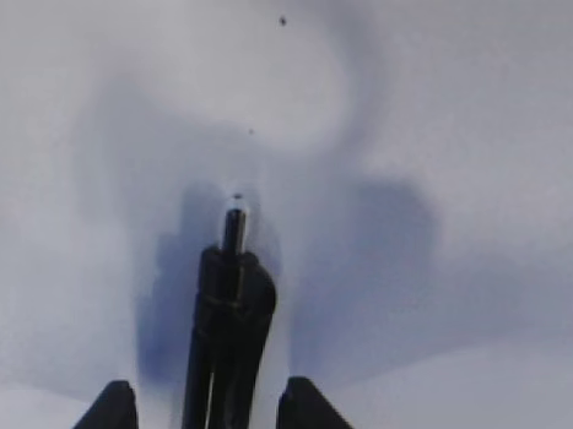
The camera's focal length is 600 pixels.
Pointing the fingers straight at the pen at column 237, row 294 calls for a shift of 0.01 m right and 0.02 m up.
